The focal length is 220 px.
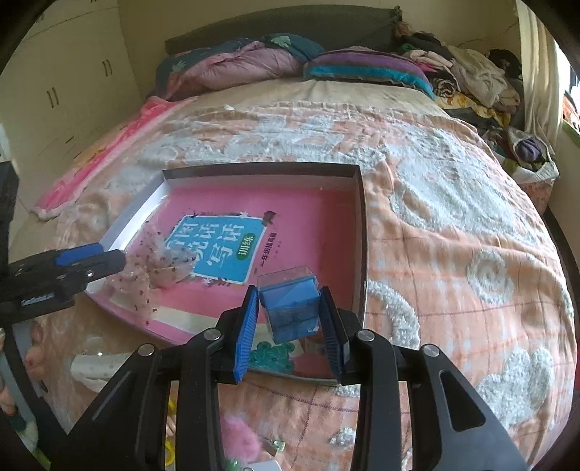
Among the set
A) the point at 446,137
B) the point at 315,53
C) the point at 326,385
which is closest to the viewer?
the point at 326,385

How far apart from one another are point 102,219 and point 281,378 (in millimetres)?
396

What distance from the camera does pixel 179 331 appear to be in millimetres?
167

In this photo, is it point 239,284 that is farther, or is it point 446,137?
point 446,137

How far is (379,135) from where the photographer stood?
386mm

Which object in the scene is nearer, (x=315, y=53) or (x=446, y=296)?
(x=446, y=296)

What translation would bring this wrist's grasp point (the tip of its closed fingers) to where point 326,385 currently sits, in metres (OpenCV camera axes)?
(0.026, 0.069, 0.003)

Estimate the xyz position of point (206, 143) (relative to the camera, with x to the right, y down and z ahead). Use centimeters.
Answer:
(-18.1, -20.8, 43.5)

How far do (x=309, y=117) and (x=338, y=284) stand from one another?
0.43 meters

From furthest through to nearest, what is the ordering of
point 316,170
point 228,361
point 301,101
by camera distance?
1. point 301,101
2. point 316,170
3. point 228,361

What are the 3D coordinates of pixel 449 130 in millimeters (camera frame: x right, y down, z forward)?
(401, -268, 398)

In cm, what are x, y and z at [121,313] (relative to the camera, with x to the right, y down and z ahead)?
(-18.0, 8.1, 18.0)

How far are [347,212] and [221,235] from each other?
142 millimetres

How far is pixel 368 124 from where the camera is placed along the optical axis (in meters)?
0.43

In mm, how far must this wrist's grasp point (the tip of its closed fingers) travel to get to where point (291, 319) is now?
14

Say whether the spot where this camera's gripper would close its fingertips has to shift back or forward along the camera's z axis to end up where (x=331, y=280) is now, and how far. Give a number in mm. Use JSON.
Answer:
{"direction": "forward", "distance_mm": 60}

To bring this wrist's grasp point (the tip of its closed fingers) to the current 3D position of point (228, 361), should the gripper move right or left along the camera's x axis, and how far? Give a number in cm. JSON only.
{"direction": "left", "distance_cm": 2.2}

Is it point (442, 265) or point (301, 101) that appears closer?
point (442, 265)

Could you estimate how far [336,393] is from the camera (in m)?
0.13

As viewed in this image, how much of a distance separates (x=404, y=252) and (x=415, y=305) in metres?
0.06

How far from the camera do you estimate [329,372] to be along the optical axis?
0.14 metres

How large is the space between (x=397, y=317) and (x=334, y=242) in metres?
0.10

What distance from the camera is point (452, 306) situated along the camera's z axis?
0.15 m

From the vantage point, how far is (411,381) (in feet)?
0.19

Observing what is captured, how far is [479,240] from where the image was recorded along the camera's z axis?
0.616 ft

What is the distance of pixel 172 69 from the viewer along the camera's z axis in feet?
2.87

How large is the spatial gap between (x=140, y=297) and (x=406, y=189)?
1.065ft
